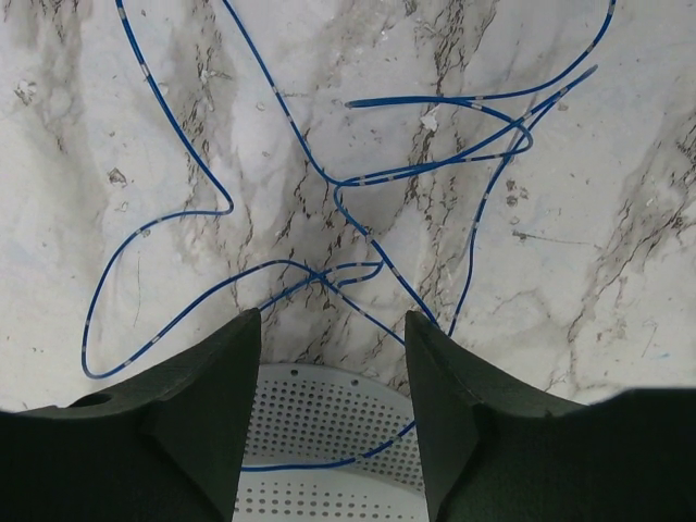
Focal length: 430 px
How far does the surface at <568, 259> lie from the point of view of this shot? A rough figure will do. Write numbers in words. Answer: Twenty centimetres
Guess how far the surface at <203, 438> is from the lens. A rough figure will do. Write numbers in words. Answer: Nine centimetres
is the camera less than 7 centimetres away from the surface at <193, 42>
Write 1 for yes and 0 for no. Answer: 0
Could you tell me how far apart the surface at <436, 370> and the surface at <203, 438> really are? A rough figure will do. Write numbers in words. Answer: Five centimetres
